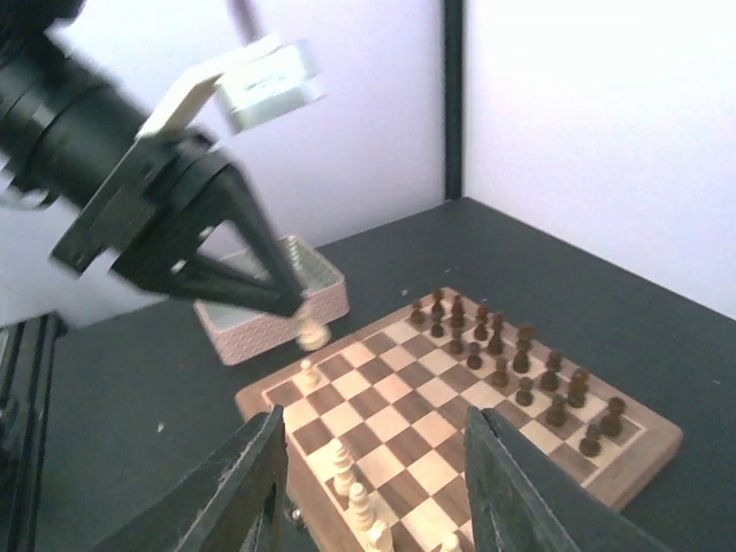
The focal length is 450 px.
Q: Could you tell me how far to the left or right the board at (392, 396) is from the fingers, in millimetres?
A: Just about 20 millimetres right.
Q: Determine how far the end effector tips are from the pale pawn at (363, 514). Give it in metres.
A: About 0.258 metres.
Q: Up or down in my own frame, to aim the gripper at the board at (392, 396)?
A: Go down.
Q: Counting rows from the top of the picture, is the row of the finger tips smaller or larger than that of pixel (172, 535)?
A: The row number is smaller for the finger tips.
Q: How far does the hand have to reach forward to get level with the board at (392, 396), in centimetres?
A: The board at (392, 396): 26.4 centimetres.
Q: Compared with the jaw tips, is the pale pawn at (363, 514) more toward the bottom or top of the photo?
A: The pale pawn at (363, 514) is closer to the bottom edge than the jaw tips.
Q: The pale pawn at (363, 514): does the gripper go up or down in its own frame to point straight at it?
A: You'd move down.
